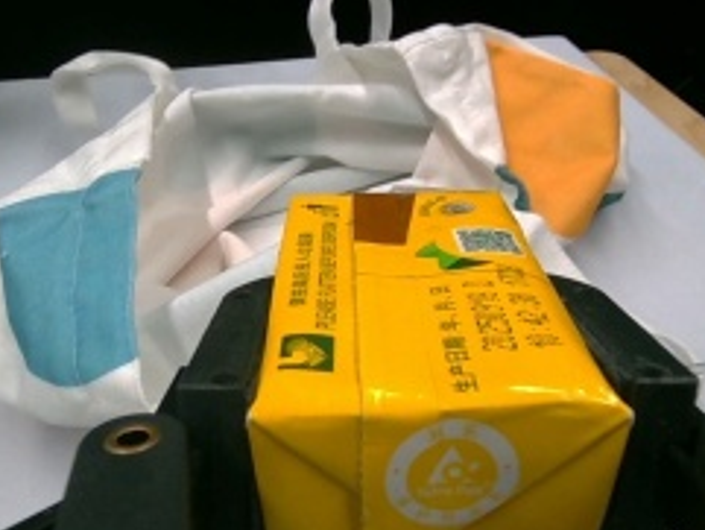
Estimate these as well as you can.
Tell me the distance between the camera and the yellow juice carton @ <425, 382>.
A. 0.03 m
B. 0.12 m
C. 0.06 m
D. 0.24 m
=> C
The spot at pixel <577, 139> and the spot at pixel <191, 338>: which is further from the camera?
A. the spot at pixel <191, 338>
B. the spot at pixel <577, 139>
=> B
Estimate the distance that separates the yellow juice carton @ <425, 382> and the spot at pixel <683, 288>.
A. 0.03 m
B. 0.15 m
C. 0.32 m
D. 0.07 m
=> C
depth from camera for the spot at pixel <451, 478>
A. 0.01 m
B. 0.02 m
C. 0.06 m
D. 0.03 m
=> C
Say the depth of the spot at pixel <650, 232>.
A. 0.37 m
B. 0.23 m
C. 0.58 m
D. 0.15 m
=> A
